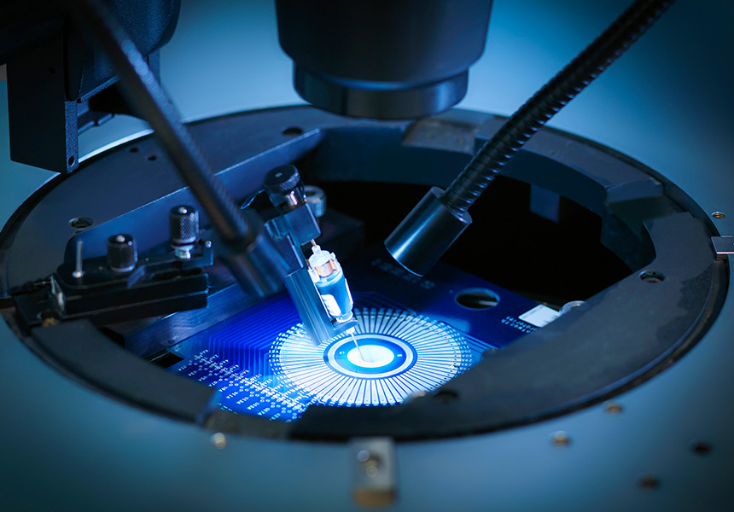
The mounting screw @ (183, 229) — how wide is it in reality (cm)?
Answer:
0.8 centimetres.
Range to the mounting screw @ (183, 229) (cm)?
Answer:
40.5 centimetres.
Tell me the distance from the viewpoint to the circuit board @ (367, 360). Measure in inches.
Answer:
17.9 inches.
